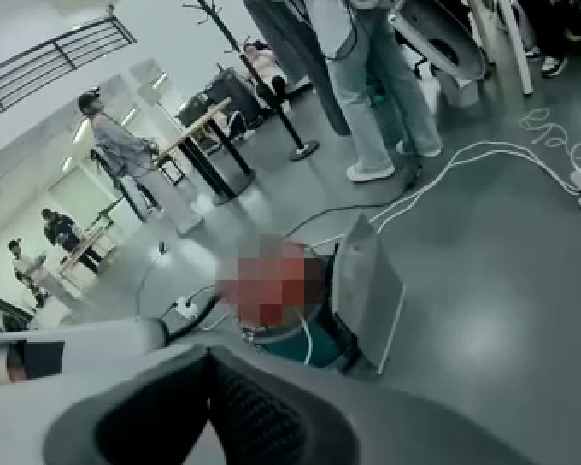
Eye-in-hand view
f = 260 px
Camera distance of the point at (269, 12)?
Approximately 102 centimeters.
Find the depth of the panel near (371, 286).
I'd estimate 66 centimeters.
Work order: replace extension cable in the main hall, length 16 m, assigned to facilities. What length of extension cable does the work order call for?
16 m
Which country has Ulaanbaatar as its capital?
Mongolia
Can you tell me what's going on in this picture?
A tilted view of an indoor room shows several people standing or sitting around, wooden-topped tables, cables across a grey floor and a pixelated reddish patch near the middle.
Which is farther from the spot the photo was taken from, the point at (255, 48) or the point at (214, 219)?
I think the point at (255, 48).
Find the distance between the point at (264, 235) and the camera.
Around 164 centimeters.
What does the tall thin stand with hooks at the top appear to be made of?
Dark metal, by the look of it
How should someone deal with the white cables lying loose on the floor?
Coil them up gently to avoid tripping
